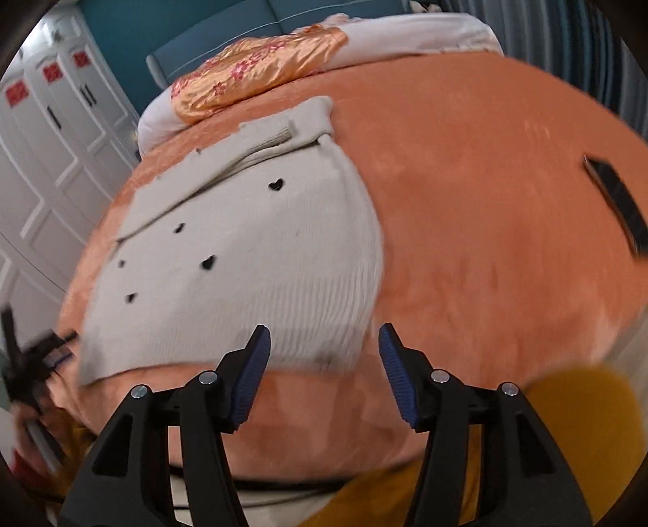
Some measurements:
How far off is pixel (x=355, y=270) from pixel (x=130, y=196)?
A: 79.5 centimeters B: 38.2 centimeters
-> A: 79.5 centimeters
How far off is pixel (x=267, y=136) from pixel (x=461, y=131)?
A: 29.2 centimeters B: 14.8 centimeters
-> A: 29.2 centimeters
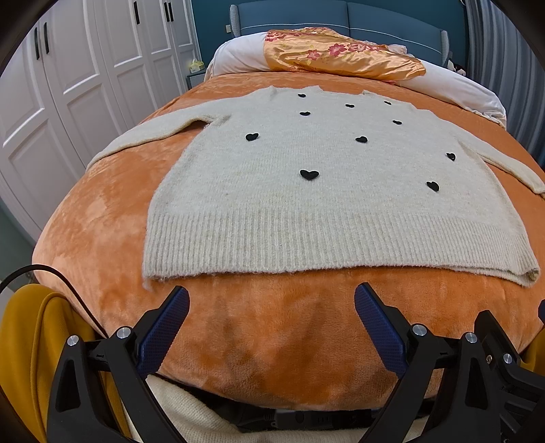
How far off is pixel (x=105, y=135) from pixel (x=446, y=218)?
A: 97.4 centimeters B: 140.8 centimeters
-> B: 140.8 centimeters
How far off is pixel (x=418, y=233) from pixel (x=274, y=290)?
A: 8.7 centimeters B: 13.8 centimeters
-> B: 13.8 centimeters
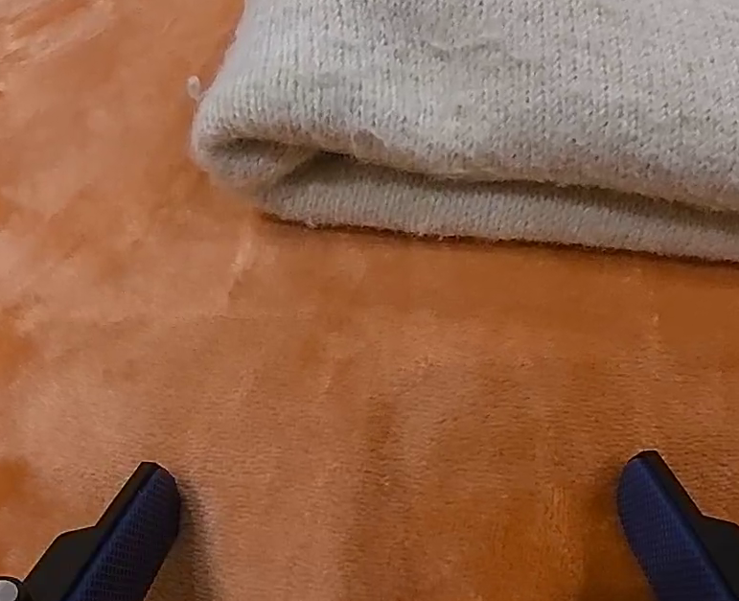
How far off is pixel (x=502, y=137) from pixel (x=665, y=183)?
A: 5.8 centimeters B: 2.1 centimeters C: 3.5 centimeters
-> C: 3.5 centimeters
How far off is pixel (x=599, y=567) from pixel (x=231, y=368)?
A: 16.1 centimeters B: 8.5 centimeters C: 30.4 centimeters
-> B: 8.5 centimeters
